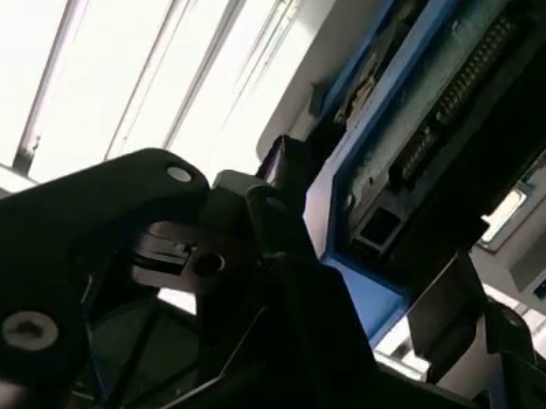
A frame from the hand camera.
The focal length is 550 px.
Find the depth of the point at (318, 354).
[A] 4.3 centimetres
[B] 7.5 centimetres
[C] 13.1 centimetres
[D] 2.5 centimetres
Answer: [B] 7.5 centimetres
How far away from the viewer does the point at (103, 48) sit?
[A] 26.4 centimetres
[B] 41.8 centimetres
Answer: [A] 26.4 centimetres
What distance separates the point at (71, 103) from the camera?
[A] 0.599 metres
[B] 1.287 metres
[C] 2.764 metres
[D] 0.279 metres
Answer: [D] 0.279 metres
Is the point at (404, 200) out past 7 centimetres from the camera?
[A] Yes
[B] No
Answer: [A] Yes
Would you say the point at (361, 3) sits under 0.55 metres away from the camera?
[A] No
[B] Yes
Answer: [B] Yes
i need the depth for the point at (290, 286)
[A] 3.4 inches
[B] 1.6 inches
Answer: [A] 3.4 inches
